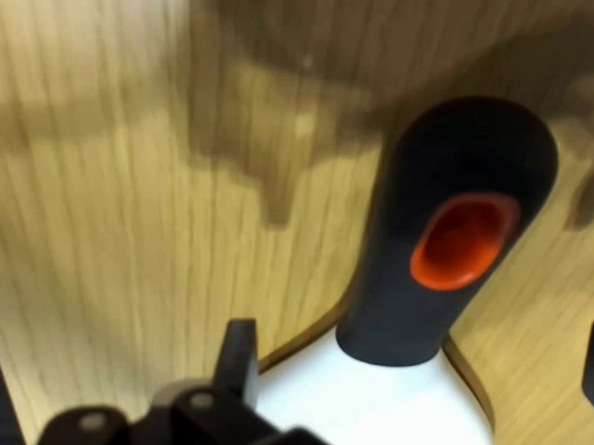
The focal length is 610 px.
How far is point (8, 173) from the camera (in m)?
0.17
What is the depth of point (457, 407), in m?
0.23
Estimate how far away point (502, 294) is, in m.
0.22
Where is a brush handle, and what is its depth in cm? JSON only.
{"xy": [468, 179], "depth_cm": 14.3}
